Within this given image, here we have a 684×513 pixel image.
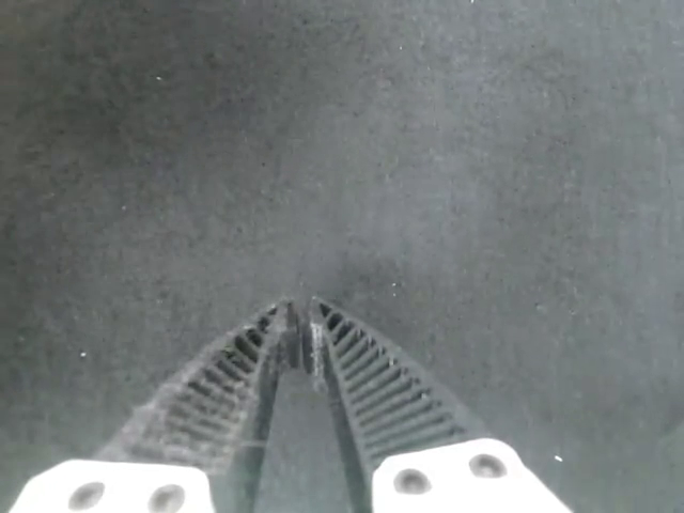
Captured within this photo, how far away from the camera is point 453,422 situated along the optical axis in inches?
3.49

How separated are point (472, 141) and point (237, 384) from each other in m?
0.12

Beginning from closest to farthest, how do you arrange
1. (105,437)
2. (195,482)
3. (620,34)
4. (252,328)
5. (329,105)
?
(195,482)
(252,328)
(105,437)
(329,105)
(620,34)

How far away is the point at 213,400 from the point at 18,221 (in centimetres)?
9.2

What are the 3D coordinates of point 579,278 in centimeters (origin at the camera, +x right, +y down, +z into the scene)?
(8.6, 1.0, 17.2)

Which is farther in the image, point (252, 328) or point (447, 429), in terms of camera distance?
point (252, 328)

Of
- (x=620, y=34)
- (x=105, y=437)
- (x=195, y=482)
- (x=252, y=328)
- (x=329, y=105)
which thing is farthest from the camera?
(x=620, y=34)

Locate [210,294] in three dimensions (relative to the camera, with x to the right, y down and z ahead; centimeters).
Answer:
(-3.9, 1.4, 15.0)

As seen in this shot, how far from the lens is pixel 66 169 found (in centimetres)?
14.7

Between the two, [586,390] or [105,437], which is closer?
[105,437]

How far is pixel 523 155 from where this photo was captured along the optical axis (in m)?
0.17

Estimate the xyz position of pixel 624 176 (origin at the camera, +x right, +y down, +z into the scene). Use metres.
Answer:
(0.106, -0.027, 0.179)

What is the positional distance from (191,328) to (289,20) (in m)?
0.11

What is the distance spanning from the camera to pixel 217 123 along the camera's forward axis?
156 mm

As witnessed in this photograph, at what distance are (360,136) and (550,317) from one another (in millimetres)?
91

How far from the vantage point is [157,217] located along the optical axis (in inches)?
5.90

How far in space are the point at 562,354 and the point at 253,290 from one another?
0.11 metres

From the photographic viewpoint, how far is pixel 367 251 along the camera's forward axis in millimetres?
160

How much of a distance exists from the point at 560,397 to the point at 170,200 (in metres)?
0.14

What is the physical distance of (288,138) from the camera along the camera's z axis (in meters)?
0.16

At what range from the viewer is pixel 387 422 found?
0.09 metres

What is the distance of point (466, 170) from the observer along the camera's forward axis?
16.9 centimetres

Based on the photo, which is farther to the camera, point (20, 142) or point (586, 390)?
point (586, 390)
